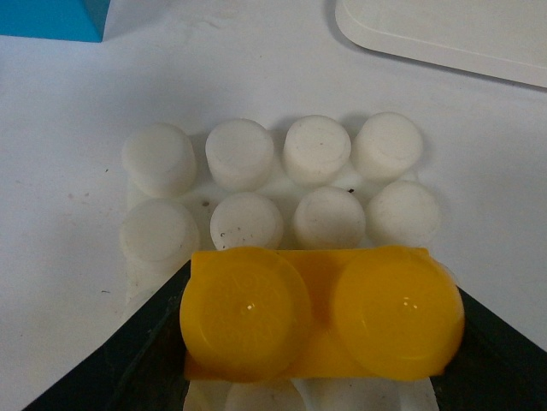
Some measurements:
estimated width of the yellow block: 2.8 cm
the yellow block end-to-end length: 5.5 cm
the yellow block camera distance: 6.4 cm
